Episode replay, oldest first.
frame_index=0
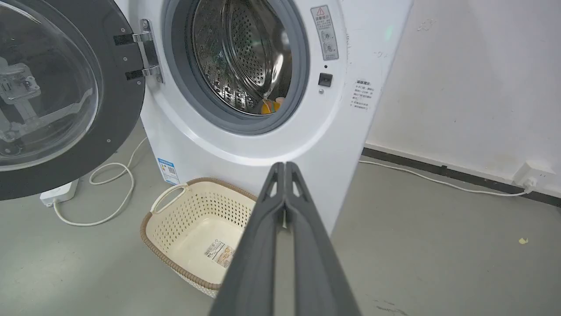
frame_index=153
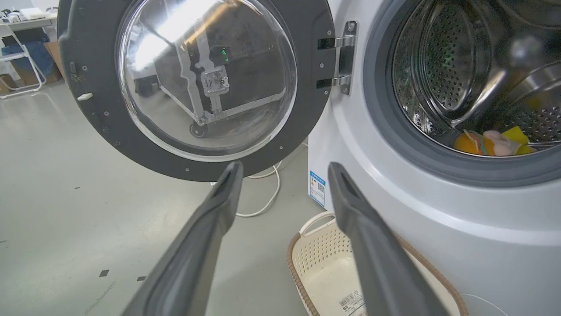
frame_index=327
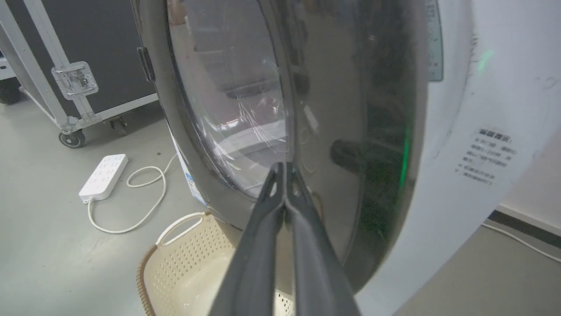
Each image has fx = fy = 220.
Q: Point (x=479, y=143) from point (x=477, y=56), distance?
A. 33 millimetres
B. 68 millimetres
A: B
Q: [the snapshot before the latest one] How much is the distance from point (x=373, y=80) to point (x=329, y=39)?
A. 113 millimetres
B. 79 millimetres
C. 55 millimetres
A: A
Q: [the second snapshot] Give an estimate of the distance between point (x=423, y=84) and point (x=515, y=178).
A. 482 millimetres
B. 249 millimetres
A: A
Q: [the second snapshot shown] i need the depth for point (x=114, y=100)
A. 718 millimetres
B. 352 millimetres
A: B
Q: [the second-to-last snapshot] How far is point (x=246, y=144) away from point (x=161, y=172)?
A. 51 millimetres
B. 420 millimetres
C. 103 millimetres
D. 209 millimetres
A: D
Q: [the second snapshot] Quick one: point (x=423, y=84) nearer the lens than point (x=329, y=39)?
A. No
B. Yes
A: A
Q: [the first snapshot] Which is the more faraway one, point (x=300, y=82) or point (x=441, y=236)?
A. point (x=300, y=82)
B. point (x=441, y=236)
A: B
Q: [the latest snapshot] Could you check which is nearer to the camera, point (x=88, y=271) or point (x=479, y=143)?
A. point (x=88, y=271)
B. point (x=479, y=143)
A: B
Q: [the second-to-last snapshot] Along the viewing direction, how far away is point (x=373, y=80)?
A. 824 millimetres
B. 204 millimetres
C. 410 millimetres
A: C
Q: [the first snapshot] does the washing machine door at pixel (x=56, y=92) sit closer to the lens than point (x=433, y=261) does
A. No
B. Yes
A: B
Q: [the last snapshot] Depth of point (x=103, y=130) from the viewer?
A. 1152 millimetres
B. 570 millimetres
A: A
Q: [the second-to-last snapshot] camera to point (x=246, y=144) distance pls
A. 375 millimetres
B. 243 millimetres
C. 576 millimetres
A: A
